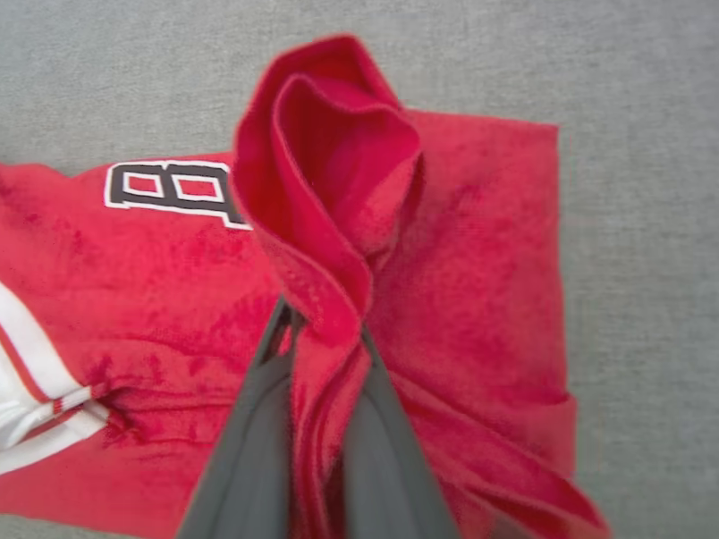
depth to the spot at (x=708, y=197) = 16 centimetres.
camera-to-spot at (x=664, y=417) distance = 14 centimetres.
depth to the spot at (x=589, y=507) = 13 centimetres.
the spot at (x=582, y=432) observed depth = 15 centimetres.
